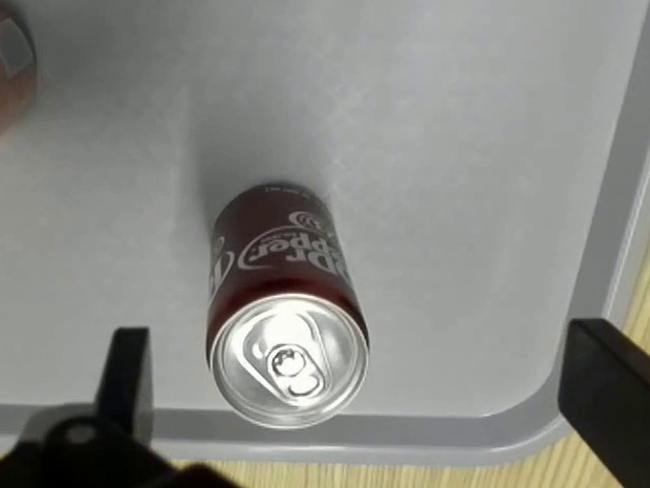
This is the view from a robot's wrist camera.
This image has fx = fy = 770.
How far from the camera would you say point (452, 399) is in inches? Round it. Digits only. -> 16
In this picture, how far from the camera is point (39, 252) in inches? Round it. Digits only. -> 14
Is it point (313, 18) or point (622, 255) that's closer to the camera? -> point (313, 18)
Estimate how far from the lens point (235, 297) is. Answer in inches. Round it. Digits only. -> 10
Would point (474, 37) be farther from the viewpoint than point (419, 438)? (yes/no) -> no
